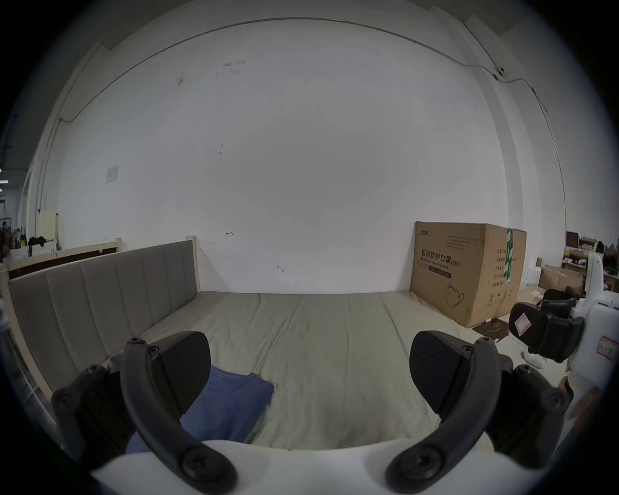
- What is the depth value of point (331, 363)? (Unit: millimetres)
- Around 521 millimetres.
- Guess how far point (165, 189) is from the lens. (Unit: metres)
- I'd say 1.034 metres.
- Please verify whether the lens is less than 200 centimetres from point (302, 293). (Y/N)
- Y
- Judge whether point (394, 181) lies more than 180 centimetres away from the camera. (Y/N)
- N
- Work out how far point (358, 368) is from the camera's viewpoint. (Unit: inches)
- It's about 19.1 inches away.
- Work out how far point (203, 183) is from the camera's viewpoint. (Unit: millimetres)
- The depth is 1052 millimetres.
